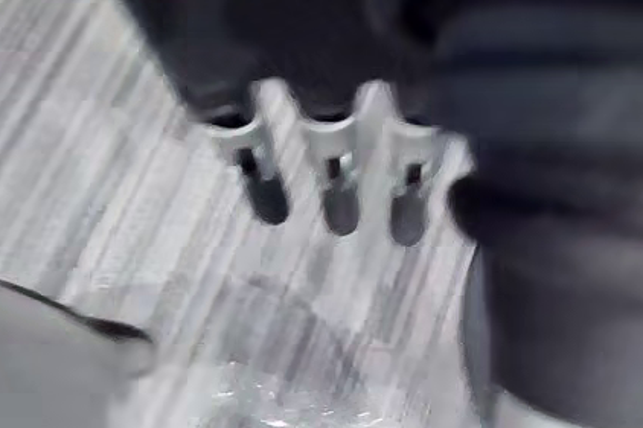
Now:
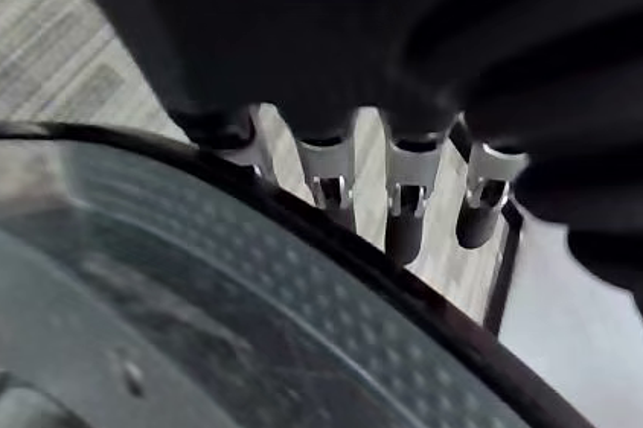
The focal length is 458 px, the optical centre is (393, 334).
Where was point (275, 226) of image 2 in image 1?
moved
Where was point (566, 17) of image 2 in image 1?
on the gripper
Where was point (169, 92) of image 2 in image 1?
on the gripper
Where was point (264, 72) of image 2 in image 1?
on the gripper
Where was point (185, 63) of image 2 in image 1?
on the gripper
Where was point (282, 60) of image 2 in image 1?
on the gripper
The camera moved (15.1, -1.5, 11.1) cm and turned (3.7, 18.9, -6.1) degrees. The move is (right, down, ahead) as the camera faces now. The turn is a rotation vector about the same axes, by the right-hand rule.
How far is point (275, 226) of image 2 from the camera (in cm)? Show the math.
In image 1: it moved, so can't triangulate
Estimated depth ~ 7.0 cm
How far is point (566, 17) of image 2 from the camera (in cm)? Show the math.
In image 1: it moves with the camera, so can't triangulate
Estimated depth ~ 4.0 cm
